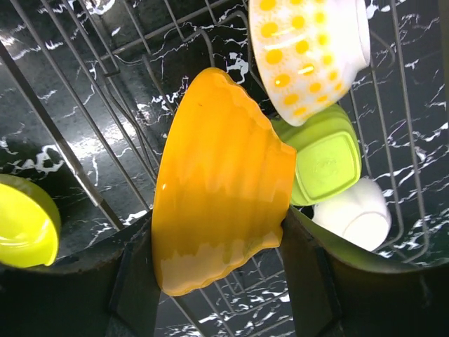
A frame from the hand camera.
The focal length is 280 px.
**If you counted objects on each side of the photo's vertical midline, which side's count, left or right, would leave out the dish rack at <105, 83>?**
Right.

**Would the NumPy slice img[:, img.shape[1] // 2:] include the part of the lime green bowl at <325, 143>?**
Yes.

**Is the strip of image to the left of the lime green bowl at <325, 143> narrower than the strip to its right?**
No.

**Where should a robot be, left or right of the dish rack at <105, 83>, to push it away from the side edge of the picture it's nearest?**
Left.

